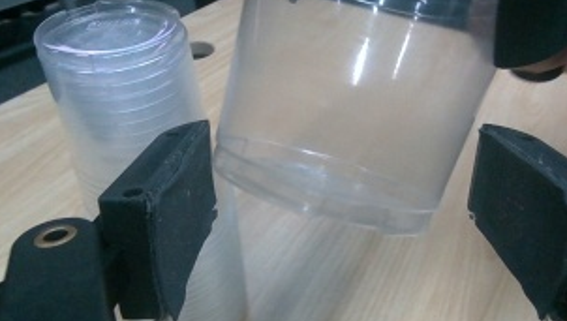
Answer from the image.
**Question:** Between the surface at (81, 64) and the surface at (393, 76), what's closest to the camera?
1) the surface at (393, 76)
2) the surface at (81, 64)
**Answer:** 1) the surface at (393, 76)

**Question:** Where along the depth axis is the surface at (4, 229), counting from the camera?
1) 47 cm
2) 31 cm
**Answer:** 2) 31 cm

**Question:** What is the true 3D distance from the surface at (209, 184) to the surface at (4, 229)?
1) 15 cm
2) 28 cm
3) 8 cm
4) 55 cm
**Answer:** 2) 28 cm

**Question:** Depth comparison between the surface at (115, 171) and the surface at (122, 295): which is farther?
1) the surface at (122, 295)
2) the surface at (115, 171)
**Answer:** 2) the surface at (115, 171)

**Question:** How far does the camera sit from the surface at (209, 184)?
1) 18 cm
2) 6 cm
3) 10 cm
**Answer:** 3) 10 cm

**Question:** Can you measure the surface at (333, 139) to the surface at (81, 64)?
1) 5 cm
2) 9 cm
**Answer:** 2) 9 cm

